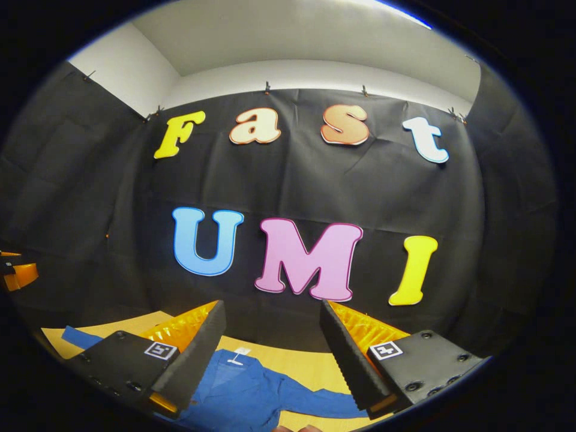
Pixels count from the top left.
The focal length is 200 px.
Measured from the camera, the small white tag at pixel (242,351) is 22 inches away.
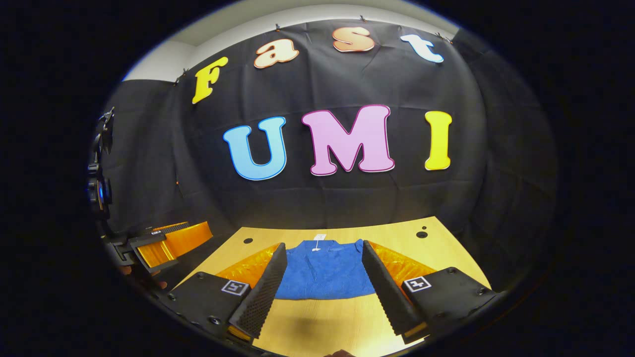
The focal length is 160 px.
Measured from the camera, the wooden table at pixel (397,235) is 24 inches away.
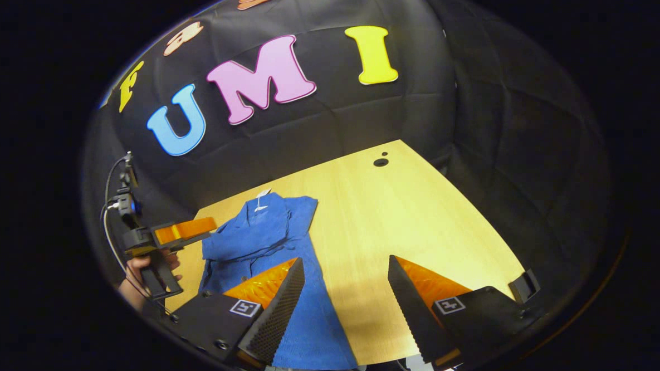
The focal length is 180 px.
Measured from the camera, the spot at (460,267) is 9 inches away.
